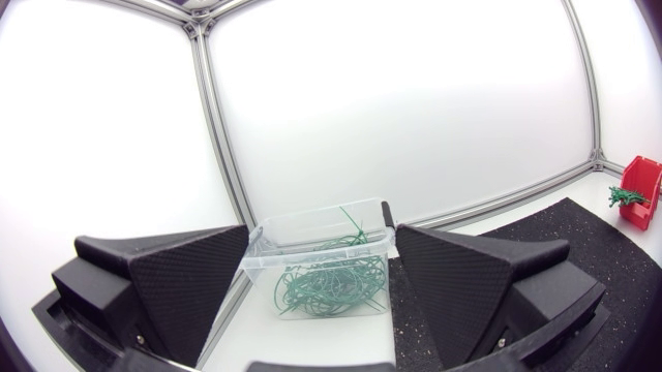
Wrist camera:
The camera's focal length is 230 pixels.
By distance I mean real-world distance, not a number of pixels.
> What is the distance between the point at column 394, row 123 and the point at column 404, row 222, measured point to point? Roughly is fine.
27 cm.
> What distance separates the point at column 274, row 273 from the point at column 274, row 60? Roughly is fine.
51 cm.
> Depth to the point at column 457, row 163, please. Roughly is fine.
56 cm.
> What's the range from the camera to the point at column 375, row 34? Roughly is fine.
52 cm.
> For the log: distance between the point at column 457, row 163 and the point at column 207, row 8? Roughly is fine.
85 cm.
